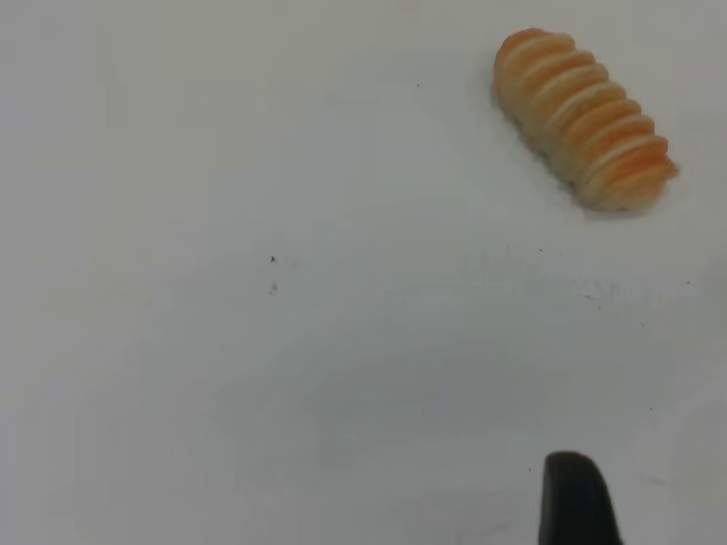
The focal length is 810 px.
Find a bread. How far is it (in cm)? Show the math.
Pixel: (594, 135)
Opposite edges: (543, 153), (619, 85)
Size in the image = √((619 - 543)² + (153 - 85)²) = 102 px
Actual size ≈ 6.0 cm
Distance from the camera = focal length × actual size / size in the image = 810 × 6.0 / 102 = 47.6 cm
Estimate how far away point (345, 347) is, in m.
0.47
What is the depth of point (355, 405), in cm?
44.9
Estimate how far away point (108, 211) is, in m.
0.51
